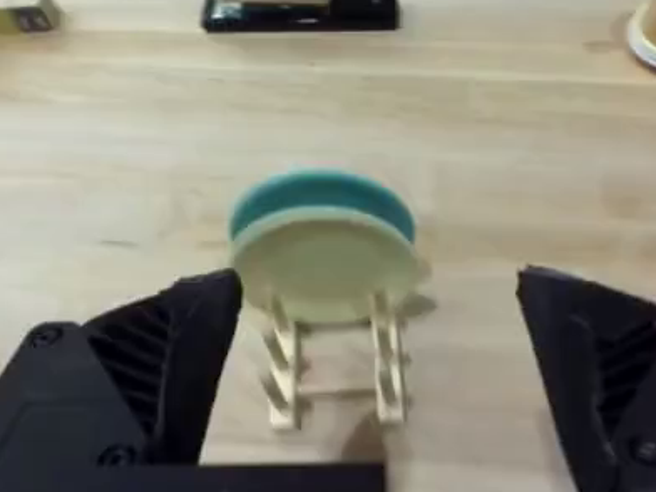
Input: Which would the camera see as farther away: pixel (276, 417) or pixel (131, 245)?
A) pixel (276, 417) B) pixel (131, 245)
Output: B)
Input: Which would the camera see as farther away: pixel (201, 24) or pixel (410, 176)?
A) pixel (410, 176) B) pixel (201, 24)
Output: B)
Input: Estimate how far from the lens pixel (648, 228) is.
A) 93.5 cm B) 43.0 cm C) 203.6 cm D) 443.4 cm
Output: B)
